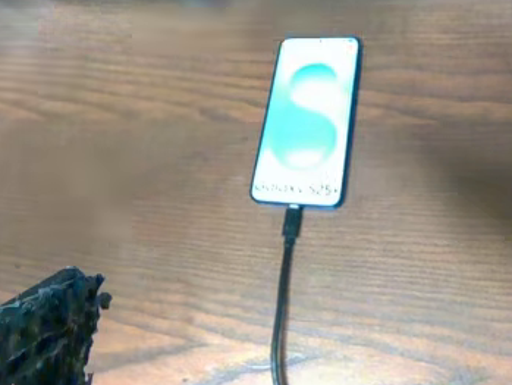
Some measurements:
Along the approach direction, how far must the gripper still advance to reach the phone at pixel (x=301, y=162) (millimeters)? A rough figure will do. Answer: Around 263 millimeters to go.
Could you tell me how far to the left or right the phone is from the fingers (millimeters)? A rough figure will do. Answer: Estimate: 13 millimeters left.
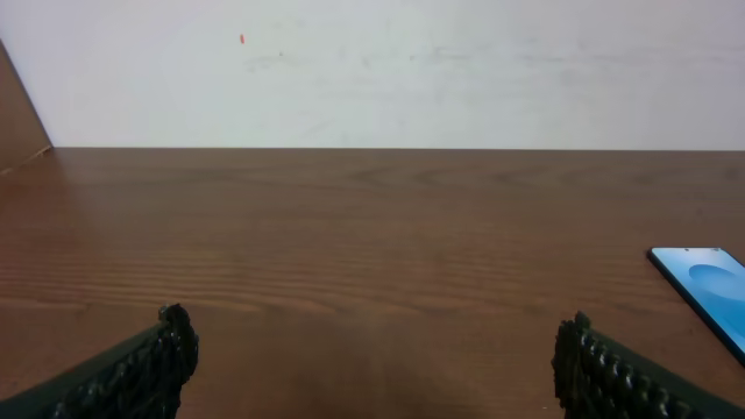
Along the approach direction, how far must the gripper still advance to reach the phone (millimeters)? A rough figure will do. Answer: Around 222 millimeters to go.
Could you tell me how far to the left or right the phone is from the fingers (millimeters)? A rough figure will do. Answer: Estimate: 308 millimeters right.
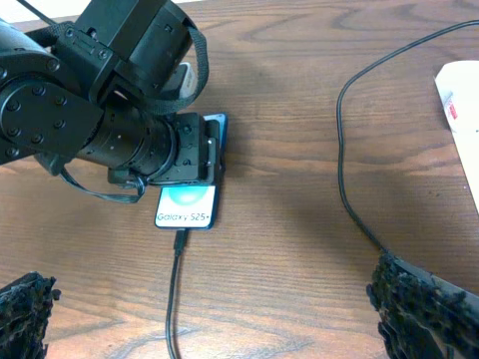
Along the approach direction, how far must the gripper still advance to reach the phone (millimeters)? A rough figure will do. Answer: Around 267 millimeters to go.
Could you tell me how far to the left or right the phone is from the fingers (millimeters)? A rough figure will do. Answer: Estimate: 15 millimeters left.
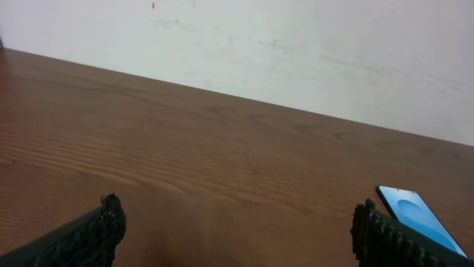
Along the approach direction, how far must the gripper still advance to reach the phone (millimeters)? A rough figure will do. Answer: Around 216 millimeters to go.
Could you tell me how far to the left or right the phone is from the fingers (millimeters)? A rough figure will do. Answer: Estimate: 266 millimeters right.
